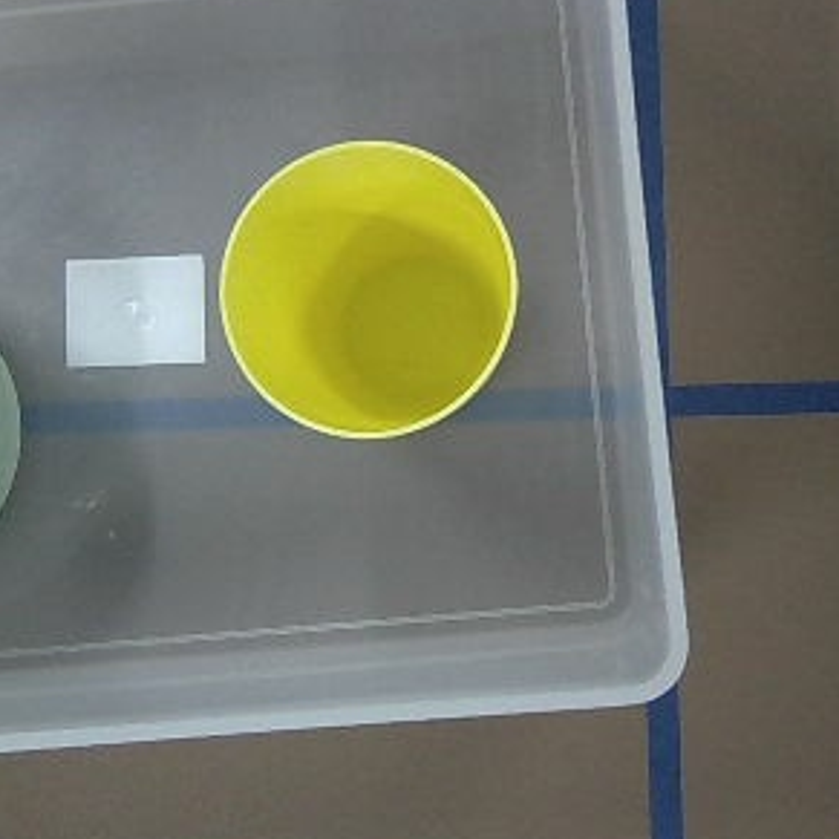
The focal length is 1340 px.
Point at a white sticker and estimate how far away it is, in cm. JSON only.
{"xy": [134, 307], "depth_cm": 42.9}
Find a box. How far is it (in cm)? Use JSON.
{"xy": [12, 33], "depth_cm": 43.5}
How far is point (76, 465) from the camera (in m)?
0.427
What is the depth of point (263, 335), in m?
0.370
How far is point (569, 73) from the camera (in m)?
0.426
